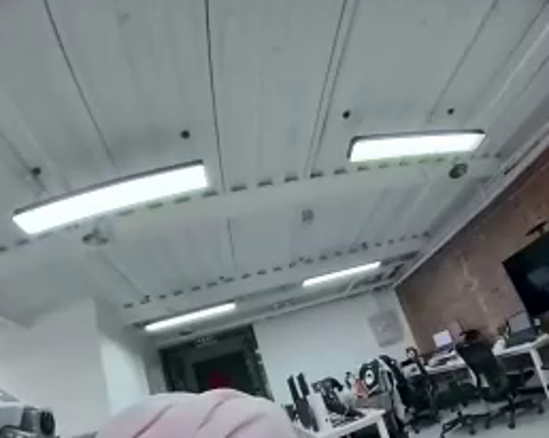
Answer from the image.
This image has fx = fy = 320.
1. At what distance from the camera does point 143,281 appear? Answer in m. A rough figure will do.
4.00 m
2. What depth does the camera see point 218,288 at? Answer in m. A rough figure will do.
4.71 m
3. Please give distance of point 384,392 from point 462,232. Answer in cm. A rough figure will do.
297 cm
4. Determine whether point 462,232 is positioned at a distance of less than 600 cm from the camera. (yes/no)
yes
